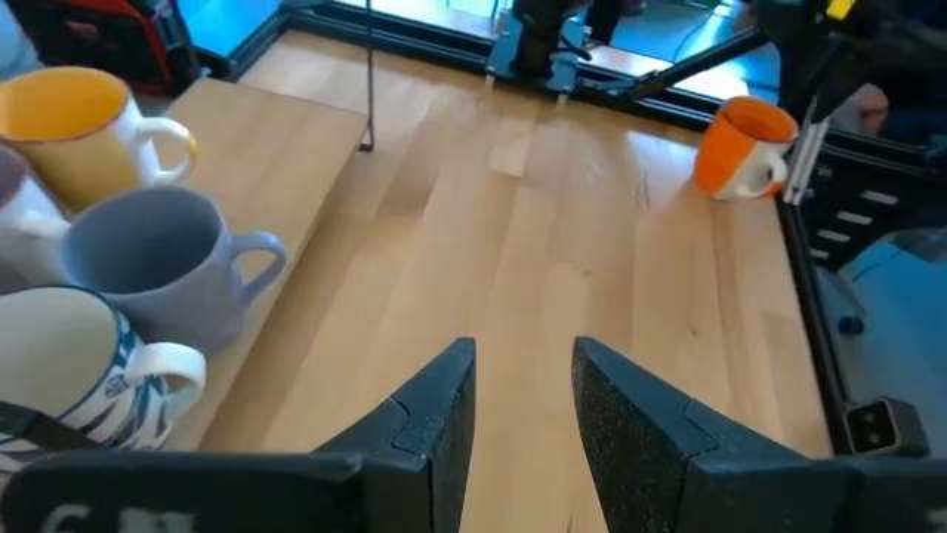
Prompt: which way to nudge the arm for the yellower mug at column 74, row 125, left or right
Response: Left.

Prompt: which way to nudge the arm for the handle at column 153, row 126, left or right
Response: Left.

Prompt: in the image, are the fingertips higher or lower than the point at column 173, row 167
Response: Lower.

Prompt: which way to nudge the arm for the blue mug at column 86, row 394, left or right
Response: Left.

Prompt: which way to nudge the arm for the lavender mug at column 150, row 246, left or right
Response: Left.

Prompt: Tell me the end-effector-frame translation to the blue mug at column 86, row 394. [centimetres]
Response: 19.2 centimetres to the left / 7.3 centimetres down / 9.0 centimetres forward.

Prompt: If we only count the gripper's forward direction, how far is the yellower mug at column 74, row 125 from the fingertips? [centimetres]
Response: 27.1 centimetres.

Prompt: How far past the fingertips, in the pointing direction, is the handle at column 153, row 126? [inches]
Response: 11.1 inches.

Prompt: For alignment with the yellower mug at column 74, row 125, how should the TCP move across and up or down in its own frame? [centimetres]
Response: 31.2 centimetres to the left / 3.7 centimetres up.

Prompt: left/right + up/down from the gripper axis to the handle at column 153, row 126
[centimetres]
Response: 26.0 centimetres to the left / 3.6 centimetres up.

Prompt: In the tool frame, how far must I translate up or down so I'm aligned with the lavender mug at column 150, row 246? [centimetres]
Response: 3.8 centimetres down.

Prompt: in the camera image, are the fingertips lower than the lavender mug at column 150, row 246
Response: Yes.

